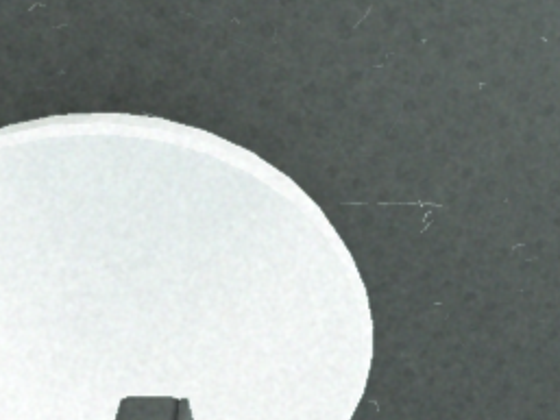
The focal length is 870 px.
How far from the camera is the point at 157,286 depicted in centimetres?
30.7

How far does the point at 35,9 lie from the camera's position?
263 mm

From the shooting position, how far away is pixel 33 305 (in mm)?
307

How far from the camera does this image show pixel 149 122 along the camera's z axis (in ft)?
0.765

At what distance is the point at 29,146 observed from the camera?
0.858 ft

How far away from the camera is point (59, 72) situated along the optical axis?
10.74 inches

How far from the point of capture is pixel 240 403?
0.317 m

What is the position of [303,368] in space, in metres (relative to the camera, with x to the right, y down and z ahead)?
(0.008, 0.056, 0.303)

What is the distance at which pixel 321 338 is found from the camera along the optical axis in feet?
0.970

